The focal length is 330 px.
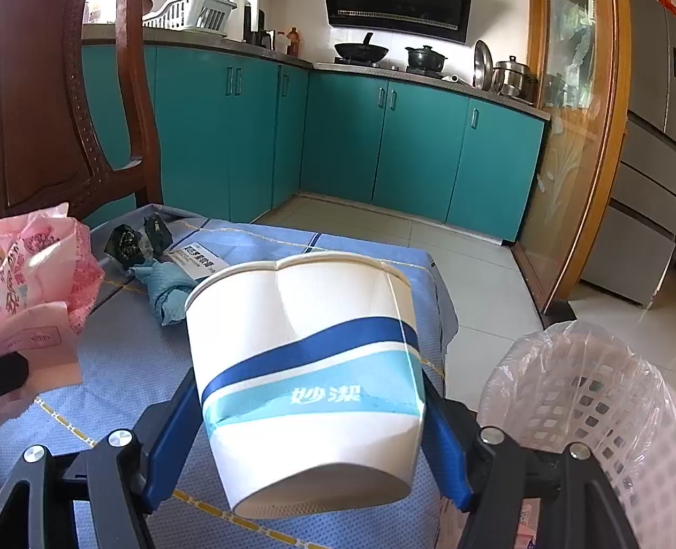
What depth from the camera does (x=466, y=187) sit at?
1598mm

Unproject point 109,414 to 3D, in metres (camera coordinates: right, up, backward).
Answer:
(-0.149, -0.093, -0.164)

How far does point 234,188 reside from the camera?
1.175 meters

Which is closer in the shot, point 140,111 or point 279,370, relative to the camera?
point 279,370

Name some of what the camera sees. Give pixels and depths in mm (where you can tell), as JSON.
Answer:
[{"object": "twisted blue-green cloth scrap", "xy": [166, 288], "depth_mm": 240}, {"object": "white perforated waste basket", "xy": [597, 421]}, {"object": "black crumpled packet", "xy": [128, 245], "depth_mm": 291}, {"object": "white printed box", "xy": [198, 258], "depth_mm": 309}, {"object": "tiled floor", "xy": [490, 282], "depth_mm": 1328}]

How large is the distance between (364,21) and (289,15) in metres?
0.551

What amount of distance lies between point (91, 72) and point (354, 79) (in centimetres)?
134.0

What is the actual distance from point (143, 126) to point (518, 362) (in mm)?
503

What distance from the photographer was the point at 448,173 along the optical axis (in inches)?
62.62

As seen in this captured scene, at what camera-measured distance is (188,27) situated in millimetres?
728

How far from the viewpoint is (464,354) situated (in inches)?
36.74

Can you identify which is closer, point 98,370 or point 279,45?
point 98,370

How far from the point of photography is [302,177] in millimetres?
1808

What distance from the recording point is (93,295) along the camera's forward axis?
124 mm

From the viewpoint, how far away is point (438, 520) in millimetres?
134

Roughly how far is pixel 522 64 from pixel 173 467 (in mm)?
2235

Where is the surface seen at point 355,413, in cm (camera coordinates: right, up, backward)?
(0.5, -3.5, -7.9)

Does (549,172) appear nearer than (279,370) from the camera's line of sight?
No
